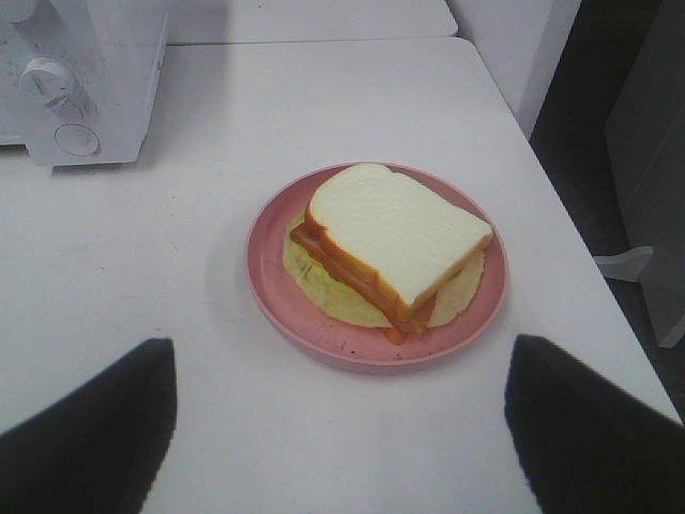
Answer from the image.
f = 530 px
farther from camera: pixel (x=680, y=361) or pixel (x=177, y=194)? pixel (x=680, y=361)
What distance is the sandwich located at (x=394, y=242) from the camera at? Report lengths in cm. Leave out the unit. 40.3
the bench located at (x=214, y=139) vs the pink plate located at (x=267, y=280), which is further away bench
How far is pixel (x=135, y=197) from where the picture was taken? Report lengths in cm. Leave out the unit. 50.0
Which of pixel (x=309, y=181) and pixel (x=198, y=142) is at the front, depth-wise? pixel (x=309, y=181)
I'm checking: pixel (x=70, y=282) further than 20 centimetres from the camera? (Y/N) Y
